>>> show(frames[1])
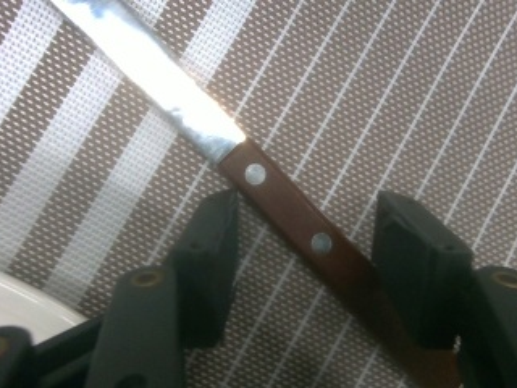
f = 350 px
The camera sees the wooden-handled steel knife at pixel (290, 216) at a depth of 10.7 centimetres.
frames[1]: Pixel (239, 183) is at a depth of 10.7 centimetres.
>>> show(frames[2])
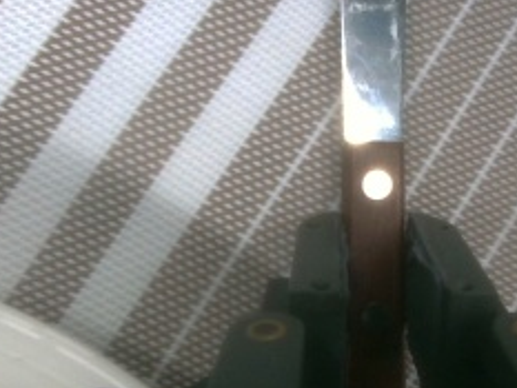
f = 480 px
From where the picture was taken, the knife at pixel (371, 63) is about 8.9 centimetres away.
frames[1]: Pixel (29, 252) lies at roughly 10.9 centimetres from the camera.
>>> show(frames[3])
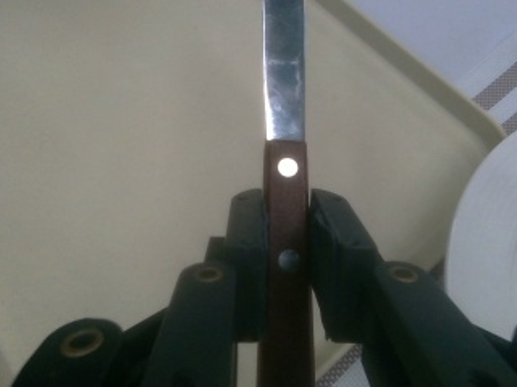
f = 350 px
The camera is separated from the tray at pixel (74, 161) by 18.9 centimetres.
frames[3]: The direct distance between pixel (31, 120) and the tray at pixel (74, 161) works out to 4.0 centimetres.
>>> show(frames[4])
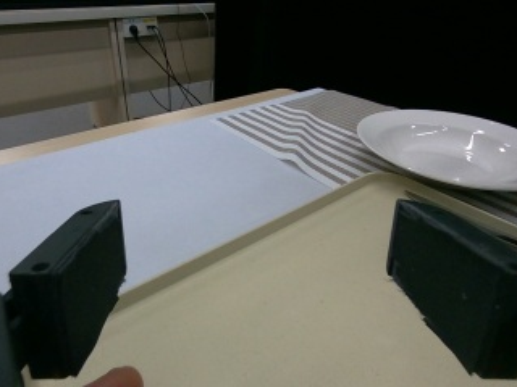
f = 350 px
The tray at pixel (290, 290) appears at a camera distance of 26.1 centimetres.
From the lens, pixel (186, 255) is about 28.9 centimetres away.
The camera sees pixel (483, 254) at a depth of 7.2 centimetres.
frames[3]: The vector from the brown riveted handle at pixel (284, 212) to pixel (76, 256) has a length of 13.0 centimetres.
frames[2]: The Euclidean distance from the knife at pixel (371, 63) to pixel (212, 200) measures 4.7 centimetres.
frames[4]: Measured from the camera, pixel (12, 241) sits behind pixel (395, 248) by 18.6 centimetres.
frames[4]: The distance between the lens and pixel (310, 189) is 39.2 centimetres.
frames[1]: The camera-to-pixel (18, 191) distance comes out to 10.9 centimetres.
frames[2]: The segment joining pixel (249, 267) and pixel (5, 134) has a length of 5.9 centimetres.
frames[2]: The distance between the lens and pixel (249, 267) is 11.2 centimetres.
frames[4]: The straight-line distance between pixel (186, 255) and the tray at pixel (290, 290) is 9.0 centimetres.
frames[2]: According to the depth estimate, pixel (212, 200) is 11.2 centimetres from the camera.
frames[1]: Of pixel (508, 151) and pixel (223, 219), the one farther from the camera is pixel (508, 151).
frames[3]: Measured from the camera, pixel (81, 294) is 16.5 centimetres away.
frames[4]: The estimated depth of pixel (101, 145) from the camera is 45.4 centimetres.
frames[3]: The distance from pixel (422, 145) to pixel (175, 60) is 15.6 centimetres.
